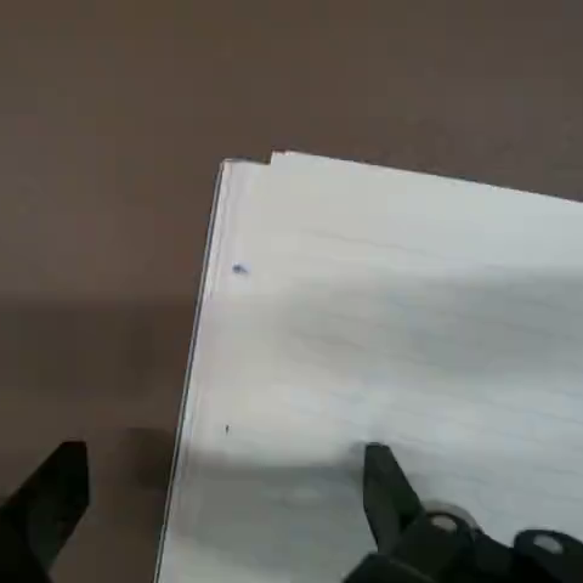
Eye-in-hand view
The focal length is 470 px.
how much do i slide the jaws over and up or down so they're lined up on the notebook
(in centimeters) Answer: 6.9cm right and 4.4cm up.
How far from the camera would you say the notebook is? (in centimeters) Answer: 14.7cm.
